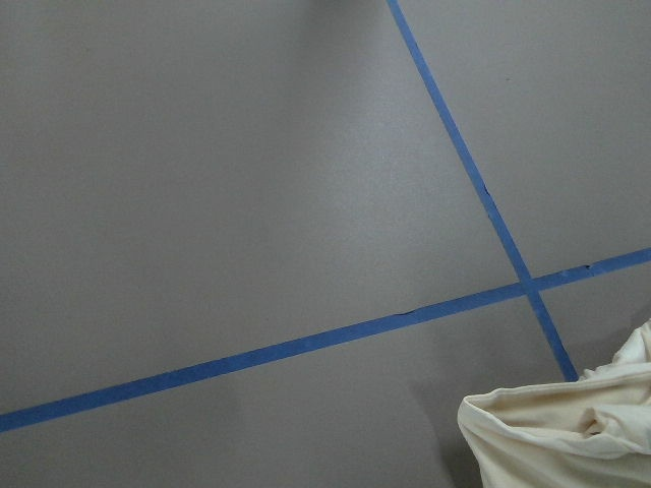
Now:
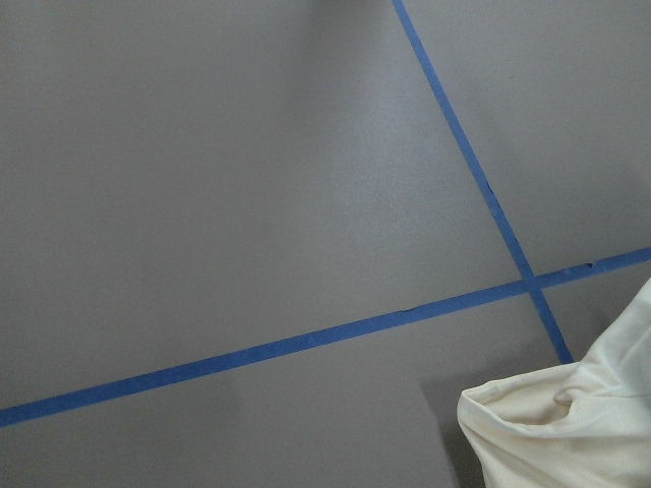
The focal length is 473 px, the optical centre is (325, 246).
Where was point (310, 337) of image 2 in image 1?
[308, 340]
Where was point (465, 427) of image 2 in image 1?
[466, 431]
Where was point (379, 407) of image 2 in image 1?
[377, 410]
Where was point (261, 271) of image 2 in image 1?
[259, 276]
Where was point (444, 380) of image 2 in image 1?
[441, 383]
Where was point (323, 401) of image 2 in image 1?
[321, 404]
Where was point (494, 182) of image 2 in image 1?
[491, 184]
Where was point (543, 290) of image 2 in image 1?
[541, 292]
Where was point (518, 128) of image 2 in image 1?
[515, 130]
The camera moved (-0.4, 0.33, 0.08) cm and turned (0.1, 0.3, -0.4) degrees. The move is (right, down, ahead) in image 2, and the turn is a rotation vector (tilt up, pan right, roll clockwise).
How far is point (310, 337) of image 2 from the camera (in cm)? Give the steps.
Match in image 1: (308, 340)
Lens distortion: small
Without the rotation = (308, 340) rotated by (-0.1, -0.3, 0.4) degrees = (305, 341)
Parallax in x = 305 - 310 = -5 px, too small to triangulate
Depth by eye ≈ 31.2 cm
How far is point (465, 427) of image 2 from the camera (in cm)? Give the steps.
Match in image 1: (466, 431)
Lens distortion: small
Without the rotation = (466, 431) rotated by (-0.1, -0.3, 0.4) degrees = (462, 433)
Parallax in y = 433 - 427 = 6 px, too small to triangulate
Depth by eye ≈ 29.3 cm
